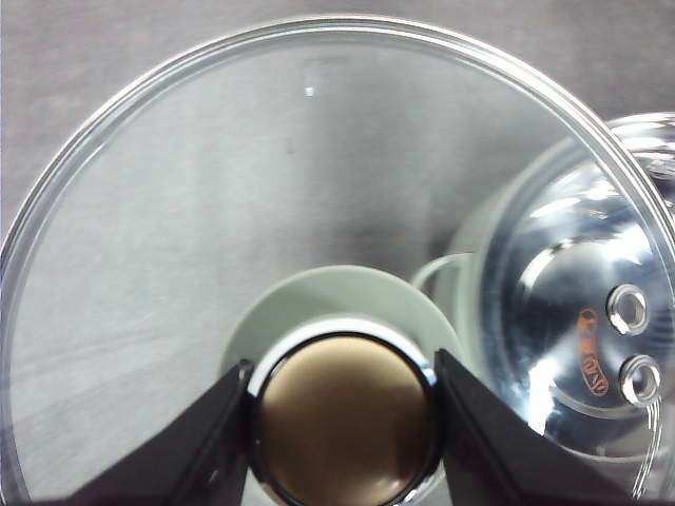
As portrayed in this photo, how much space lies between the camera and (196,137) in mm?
443

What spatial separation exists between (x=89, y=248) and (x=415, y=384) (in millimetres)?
410

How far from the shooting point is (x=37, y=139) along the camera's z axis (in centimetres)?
44.5

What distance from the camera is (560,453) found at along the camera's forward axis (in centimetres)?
7.1

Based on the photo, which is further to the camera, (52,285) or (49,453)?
(52,285)

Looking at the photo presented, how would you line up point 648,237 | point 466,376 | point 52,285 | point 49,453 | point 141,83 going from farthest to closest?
point 52,285
point 49,453
point 648,237
point 141,83
point 466,376

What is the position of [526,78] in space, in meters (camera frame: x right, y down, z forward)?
(0.062, -0.061, 0.170)

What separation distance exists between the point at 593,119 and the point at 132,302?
377 mm

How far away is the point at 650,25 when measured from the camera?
0.45 meters

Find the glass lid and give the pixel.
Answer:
(212, 212)

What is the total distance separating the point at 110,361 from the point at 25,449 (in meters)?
0.10

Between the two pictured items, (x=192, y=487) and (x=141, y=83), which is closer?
(x=192, y=487)

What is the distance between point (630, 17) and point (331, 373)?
1.687 feet

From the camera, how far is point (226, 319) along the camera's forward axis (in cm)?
40.9

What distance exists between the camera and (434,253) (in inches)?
16.40

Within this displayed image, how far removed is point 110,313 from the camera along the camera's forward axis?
41.2 centimetres

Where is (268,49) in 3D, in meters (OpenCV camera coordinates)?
(-0.029, -0.071, 0.167)

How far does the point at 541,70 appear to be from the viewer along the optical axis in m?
0.45
